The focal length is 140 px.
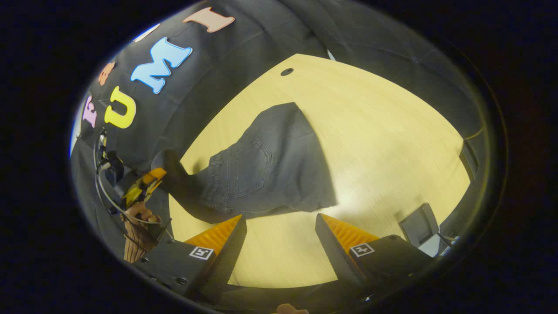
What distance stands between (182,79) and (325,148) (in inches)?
35.73

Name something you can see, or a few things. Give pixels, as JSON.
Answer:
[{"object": "jeans", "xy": [270, 166]}]

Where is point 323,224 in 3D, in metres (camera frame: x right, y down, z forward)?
(0.047, 0.060, 0.127)

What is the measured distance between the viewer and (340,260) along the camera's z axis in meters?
0.071

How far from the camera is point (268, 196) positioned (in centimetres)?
26.2

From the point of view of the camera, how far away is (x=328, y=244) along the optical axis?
103 mm

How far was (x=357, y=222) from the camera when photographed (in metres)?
0.183

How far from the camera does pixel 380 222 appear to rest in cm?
16.0

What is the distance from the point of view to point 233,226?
0.393ft

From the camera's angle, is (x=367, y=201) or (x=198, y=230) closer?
(x=367, y=201)

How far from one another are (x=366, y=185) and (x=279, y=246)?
0.200 metres

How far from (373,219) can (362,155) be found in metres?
0.120

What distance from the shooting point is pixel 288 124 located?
27.4 cm

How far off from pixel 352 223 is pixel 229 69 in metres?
0.955

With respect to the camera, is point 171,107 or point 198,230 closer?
point 198,230

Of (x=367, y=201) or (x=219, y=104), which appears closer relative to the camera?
(x=367, y=201)

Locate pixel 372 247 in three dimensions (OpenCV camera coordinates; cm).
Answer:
(6.4, 5.7, 6.5)

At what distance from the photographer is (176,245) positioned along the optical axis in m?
0.068
